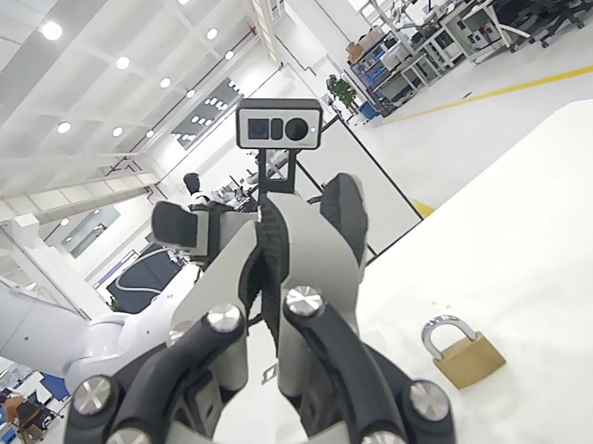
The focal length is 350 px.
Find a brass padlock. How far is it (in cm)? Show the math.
Location: (465, 363)
Edge pixels: (437, 367), (478, 332)
Span in pixels = sqrt((478 - 437)**2 + (367 - 332)**2) = 54 px
Real span ~ 4.3 cm
Depth = focal length * real span / span in pixels = 350 * 4.3 / 54 = 27.9 cm
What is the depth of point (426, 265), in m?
0.476
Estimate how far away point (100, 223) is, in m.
6.054
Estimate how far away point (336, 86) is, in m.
6.251
